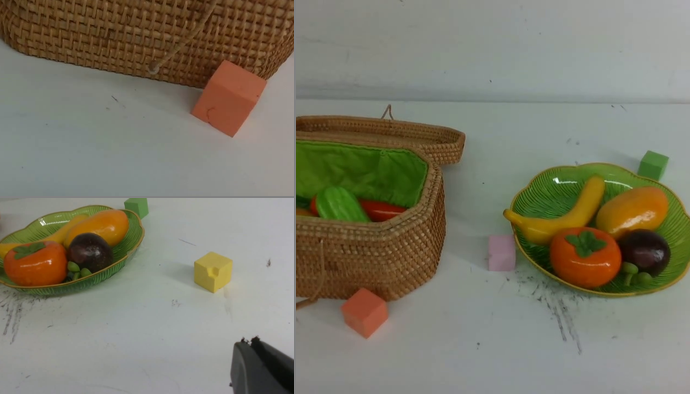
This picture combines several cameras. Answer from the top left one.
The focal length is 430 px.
Q: open gripper how much for the orange cube seen at <229, 97>? In centimetres, please. Digits only.
A: 3.5
Q: Camera-to-orange cube seen at <229, 97> range? In centimetres, please. Digits only.
A: 30.1
